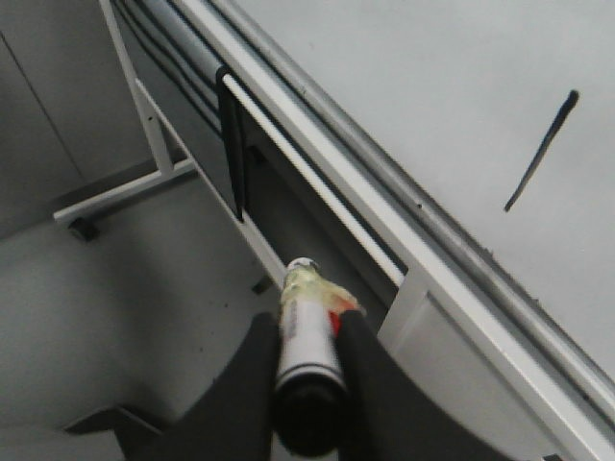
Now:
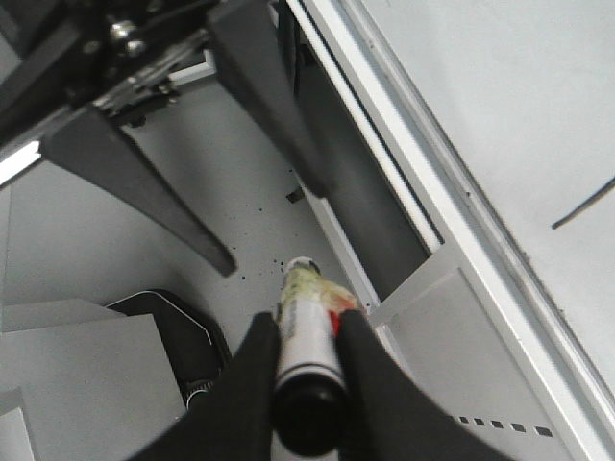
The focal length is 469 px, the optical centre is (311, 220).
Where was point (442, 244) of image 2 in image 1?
[406, 273]
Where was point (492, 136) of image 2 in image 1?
[429, 138]
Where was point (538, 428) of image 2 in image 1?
[546, 457]
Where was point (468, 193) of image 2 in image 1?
[419, 205]
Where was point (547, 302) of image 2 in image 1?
[519, 295]
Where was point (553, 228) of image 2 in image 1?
[505, 210]
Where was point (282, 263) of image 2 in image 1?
hidden
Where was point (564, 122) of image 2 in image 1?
[489, 98]
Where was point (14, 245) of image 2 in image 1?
out of view
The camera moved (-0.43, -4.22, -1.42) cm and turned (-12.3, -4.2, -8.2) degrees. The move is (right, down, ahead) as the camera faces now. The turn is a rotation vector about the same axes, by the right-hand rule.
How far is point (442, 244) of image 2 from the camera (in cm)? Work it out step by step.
Same point in image 1: (406, 273)
Lens distortion: small
With the camera's turn undone = (406, 273) rotated by (12.3, 4.2, 8.2) degrees = (440, 188)
Shift in y = 188 - 244 = -56 px
Pixels from centre = 188 - 220 = -32 px
Depth = (focal length · move down - pixels from centre · move ahead) / shift = (469 · (-4.22) - (-32) · (-1.42)) / (-56) = (-1979.18 - 45.44) / (-56) = -2024.62 / (-56) = 36.2 cm
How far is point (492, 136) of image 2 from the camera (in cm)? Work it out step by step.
Same point in image 1: (429, 138)
Lens distortion: small
With the camera's turn undone = (429, 138) rotated by (12.3, 4.2, 8.2) degrees = (494, 48)
Shift in y = 48 - 136 = -88 px
Pixels from centre = 48 - 220 = -172 px
Depth = (focal length · move down - pixels from centre · move ahead) / shift = (469 · (-4.22) - (-172) · (-1.42)) / (-88) = (-1979.18 - 244.24) / (-88) = -2223.42 / (-88) = 25.3 cm
